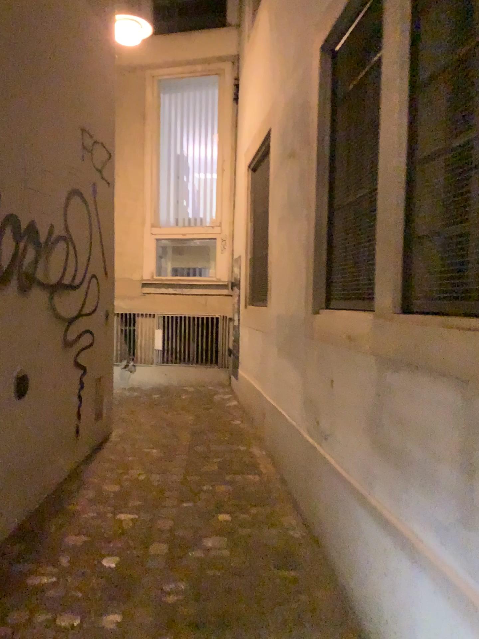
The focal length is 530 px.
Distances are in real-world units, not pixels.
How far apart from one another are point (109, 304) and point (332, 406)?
214 cm

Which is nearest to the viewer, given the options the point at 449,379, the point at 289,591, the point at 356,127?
the point at 449,379

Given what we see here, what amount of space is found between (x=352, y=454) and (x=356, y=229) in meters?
0.91

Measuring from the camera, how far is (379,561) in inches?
66.6

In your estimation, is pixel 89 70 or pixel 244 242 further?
pixel 244 242

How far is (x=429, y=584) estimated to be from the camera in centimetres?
139

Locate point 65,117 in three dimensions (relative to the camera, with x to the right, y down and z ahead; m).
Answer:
(-0.96, -1.08, 2.92)

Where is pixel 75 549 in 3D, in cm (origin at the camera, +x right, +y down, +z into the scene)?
(-72, 104, 232)

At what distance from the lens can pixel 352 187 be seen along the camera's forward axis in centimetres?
230

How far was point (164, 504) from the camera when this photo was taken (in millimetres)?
2795

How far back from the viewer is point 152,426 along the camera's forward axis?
4113 mm

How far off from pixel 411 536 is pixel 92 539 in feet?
5.01

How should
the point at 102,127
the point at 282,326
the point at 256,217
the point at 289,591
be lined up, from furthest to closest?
the point at 256,217 → the point at 102,127 → the point at 282,326 → the point at 289,591

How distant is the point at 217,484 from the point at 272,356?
0.94 metres

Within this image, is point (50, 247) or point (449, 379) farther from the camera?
point (50, 247)

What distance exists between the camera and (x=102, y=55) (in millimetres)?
3709

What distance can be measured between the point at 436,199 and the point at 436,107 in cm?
28

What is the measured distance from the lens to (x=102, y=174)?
142 inches

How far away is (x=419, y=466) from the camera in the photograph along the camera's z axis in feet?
4.85

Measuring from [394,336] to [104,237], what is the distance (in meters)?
2.54

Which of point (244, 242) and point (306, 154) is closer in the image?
point (306, 154)

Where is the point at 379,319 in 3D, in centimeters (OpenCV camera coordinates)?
(49, 2, 182)

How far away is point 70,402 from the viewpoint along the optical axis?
10.2 feet
